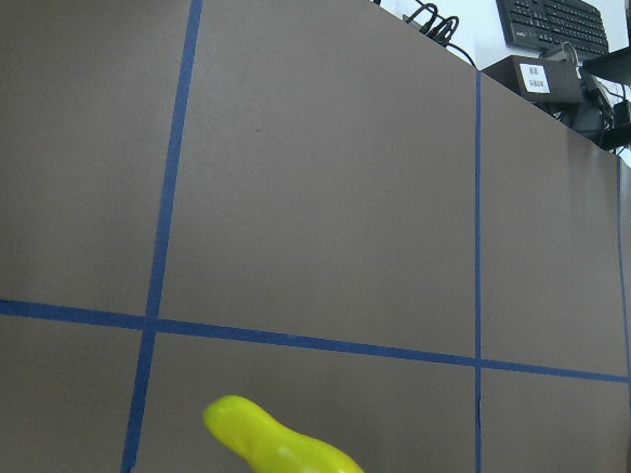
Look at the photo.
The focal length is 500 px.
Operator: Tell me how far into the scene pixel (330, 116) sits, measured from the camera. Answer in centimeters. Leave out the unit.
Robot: 52.0
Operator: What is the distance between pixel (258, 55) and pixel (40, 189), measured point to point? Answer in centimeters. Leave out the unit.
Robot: 23.4
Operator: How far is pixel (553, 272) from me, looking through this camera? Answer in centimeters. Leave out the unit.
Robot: 72.7
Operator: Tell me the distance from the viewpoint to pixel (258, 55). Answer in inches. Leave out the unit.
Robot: 18.9
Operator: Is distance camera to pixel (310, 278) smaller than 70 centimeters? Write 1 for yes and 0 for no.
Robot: 1
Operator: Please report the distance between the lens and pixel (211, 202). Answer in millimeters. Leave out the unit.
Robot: 424
